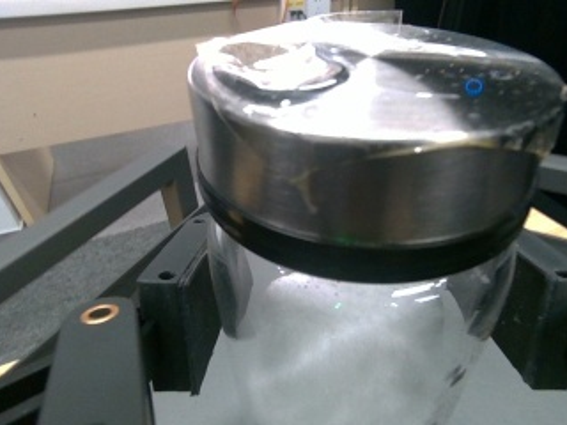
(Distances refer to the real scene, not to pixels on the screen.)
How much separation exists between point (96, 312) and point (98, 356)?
1.3 cm

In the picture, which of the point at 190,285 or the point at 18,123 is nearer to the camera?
the point at 190,285

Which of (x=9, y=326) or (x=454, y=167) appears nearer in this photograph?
(x=454, y=167)

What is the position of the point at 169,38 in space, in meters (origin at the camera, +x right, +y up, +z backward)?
(-0.382, 0.588, -1.316)

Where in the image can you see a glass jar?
(374, 133)

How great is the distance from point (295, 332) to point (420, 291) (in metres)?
0.023

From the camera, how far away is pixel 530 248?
0.080 m

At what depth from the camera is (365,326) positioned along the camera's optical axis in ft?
0.207

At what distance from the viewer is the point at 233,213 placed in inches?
2.43

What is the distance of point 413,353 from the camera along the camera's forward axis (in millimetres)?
66

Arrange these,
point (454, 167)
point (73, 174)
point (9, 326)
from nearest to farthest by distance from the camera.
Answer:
point (454, 167) < point (9, 326) < point (73, 174)

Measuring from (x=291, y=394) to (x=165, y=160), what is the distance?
0.576ft

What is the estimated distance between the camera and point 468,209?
0.053 m

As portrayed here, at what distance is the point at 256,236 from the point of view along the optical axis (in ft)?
0.199

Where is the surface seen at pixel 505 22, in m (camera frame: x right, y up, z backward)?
(0.633, 0.542, -1.049)

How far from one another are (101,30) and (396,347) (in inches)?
56.43

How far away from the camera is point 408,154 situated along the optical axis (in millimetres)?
47

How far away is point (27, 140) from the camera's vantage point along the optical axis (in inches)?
51.07
